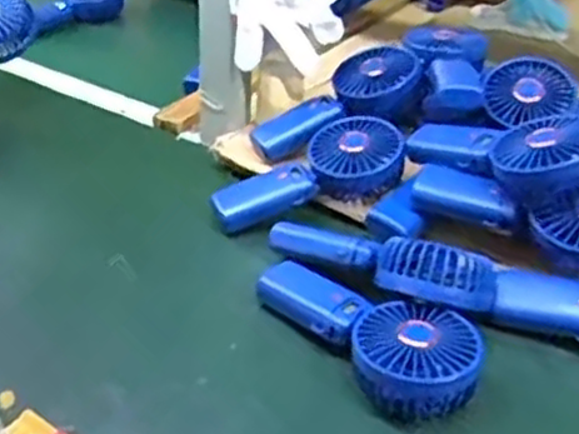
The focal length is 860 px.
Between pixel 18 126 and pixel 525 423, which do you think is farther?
pixel 18 126

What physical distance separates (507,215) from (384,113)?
19.3 centimetres

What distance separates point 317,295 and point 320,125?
0.217 meters

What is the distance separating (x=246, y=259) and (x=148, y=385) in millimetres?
167

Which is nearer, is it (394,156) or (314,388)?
(314,388)

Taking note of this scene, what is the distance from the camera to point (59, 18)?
123.4 centimetres

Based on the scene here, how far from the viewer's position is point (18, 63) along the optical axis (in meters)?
1.133

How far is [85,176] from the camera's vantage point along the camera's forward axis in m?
0.861

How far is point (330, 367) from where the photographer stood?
0.658 meters

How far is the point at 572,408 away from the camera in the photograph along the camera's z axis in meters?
0.649

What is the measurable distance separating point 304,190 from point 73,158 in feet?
0.880

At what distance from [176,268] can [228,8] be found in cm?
26.7

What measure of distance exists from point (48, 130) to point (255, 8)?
0.987 ft

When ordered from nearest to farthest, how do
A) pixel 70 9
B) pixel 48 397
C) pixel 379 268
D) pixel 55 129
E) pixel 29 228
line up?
pixel 48 397 < pixel 379 268 < pixel 29 228 < pixel 55 129 < pixel 70 9

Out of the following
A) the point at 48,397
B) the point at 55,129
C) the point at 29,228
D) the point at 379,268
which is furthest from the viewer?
the point at 55,129

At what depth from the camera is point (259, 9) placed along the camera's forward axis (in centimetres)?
81.6

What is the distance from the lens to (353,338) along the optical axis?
2.090 feet

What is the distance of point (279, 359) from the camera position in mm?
659

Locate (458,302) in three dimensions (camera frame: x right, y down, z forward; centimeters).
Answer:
(12.2, 6.0, 65.1)

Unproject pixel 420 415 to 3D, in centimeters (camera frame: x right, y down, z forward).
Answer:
(8.9, 13.4, 62.5)

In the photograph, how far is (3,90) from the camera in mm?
1050

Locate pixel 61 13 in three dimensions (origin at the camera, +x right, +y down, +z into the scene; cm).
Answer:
(-33.7, -30.0, 123.5)

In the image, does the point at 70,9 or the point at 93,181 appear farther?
the point at 70,9
